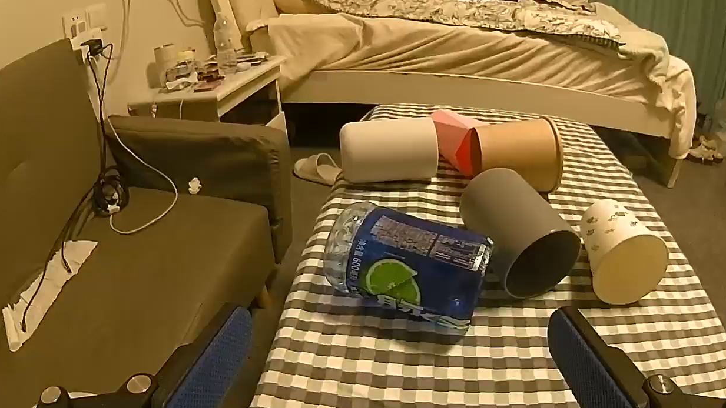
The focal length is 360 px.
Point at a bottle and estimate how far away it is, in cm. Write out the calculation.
Position in the image: (423, 268)
Endpoints: (328, 236), (480, 286)
Span in the image = √((480 - 328)² + (286 - 236)²) = 160 px
Physical span ≈ 10.7 cm
Depth = focal length · physical span / span in the image = 360 · 10.7 / 160 = 24.1 cm
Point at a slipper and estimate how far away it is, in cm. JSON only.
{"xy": [318, 170], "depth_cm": 137.9}
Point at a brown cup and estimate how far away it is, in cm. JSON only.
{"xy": [505, 199], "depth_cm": 27.7}
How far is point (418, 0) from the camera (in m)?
1.390
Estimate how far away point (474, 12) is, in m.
1.249
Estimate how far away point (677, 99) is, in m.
1.151
